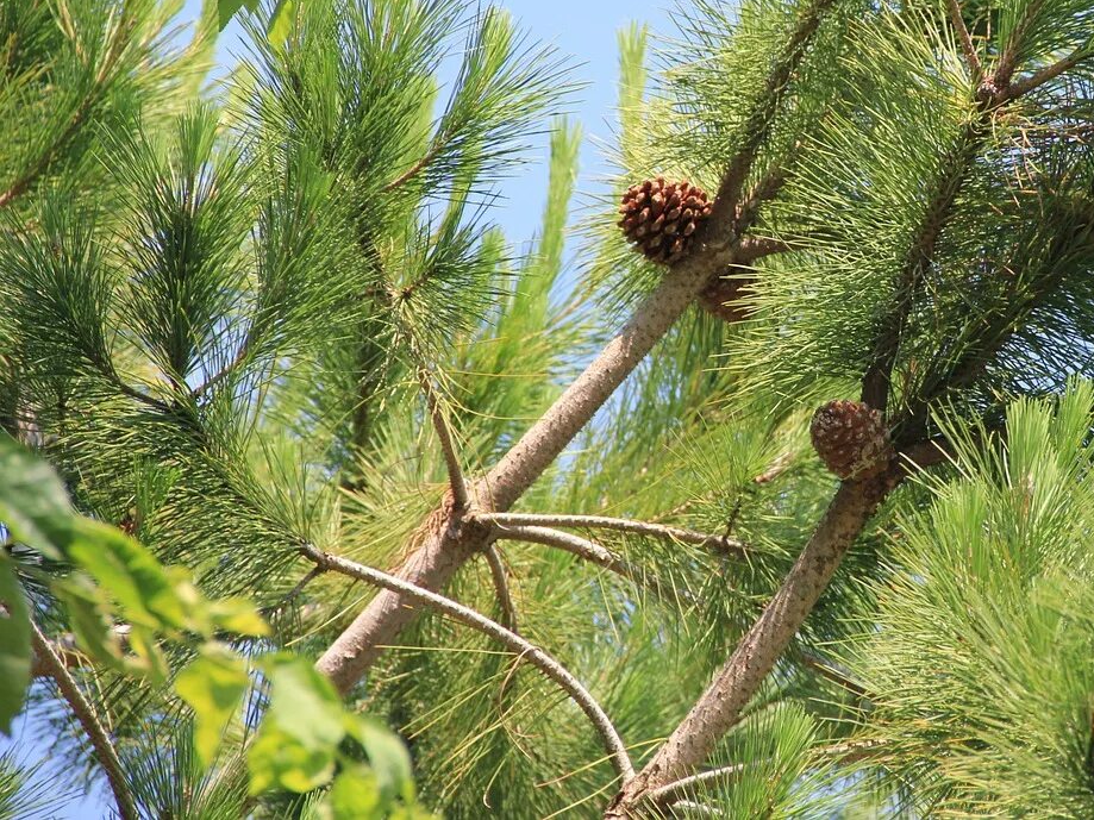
width of the small twig near (500, 634) - 1 centimeter
measured depth of the small twig near (500, 634) - 210 centimeters
